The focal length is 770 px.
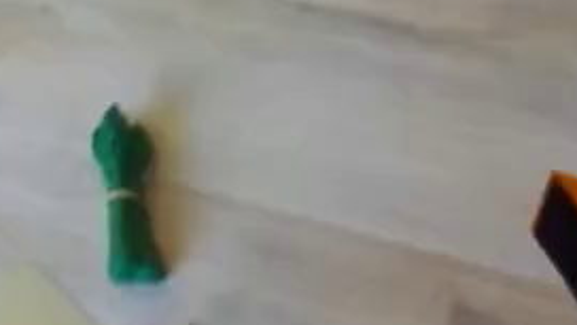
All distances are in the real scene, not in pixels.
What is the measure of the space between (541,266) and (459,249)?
0.130 feet

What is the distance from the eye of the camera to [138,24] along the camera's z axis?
1.602 feet

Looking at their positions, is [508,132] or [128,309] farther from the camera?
[508,132]

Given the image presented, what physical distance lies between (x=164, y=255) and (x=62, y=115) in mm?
115

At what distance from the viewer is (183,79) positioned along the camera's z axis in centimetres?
46.8

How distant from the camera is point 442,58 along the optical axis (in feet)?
1.521

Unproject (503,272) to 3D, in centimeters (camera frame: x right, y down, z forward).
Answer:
(10.6, 5.5, 40.6)

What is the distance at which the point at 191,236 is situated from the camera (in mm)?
425

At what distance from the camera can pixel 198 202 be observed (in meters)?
0.433

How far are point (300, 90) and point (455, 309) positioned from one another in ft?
0.494

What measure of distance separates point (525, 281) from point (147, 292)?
0.633 ft

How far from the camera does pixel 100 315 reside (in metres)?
0.408

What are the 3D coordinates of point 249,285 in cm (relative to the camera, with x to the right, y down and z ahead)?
(-2.1, 6.5, 41.0)

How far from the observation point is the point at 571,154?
0.432 metres

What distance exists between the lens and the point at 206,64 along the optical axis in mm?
471

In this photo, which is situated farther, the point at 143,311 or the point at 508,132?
the point at 508,132

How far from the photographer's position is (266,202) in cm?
43.0

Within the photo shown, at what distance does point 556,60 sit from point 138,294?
0.267 m

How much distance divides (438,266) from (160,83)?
193mm

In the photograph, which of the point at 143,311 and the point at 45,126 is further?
the point at 45,126

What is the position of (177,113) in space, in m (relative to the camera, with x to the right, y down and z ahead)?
(-0.067, -0.029, 0.458)
